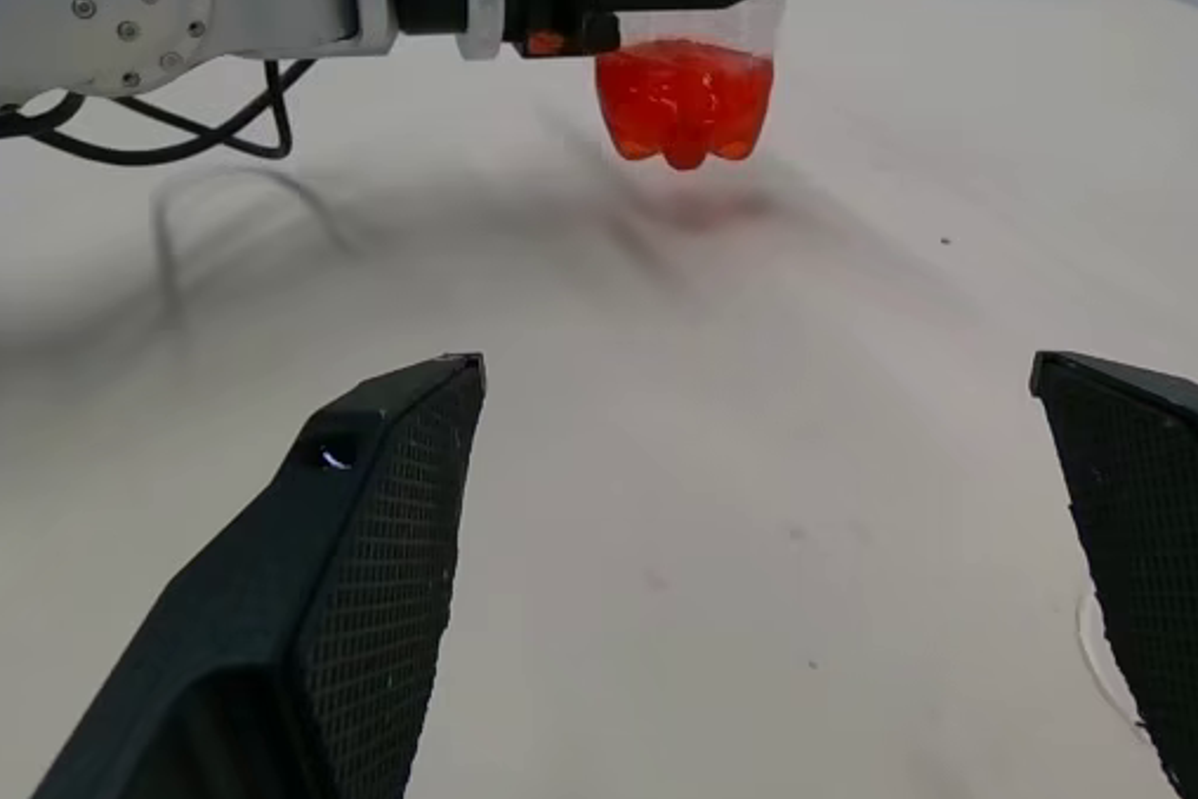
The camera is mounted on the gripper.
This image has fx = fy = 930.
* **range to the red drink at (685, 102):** 13.5 in
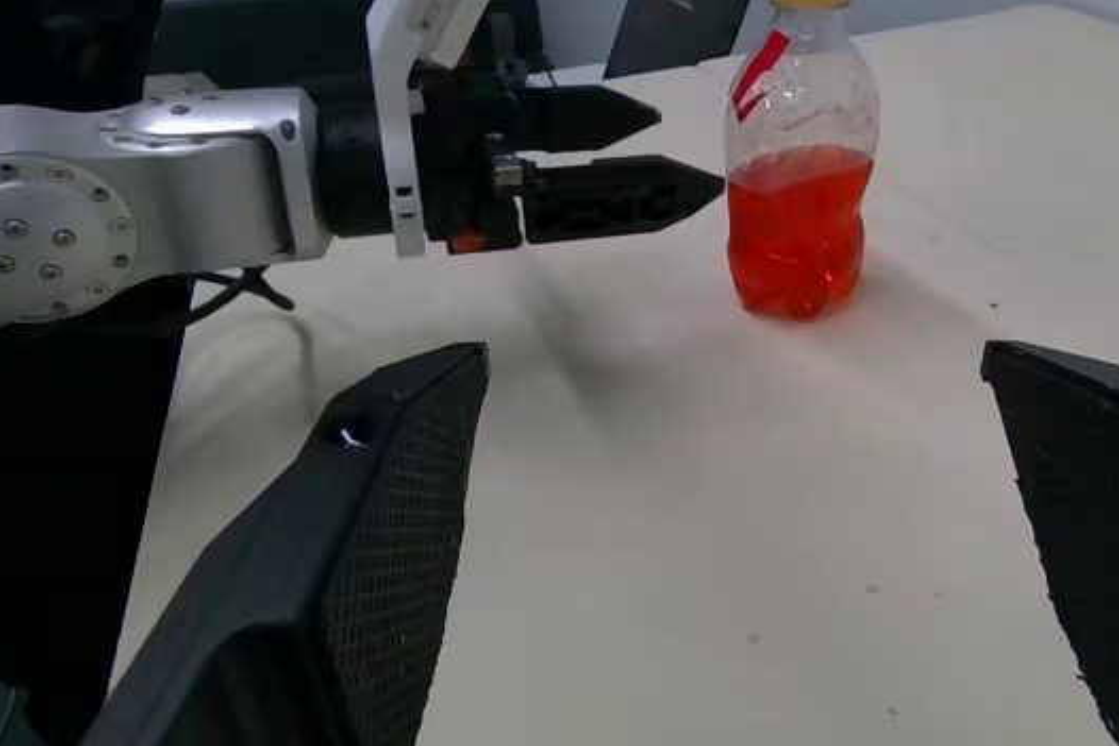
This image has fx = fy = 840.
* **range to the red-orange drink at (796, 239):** 13.7 in
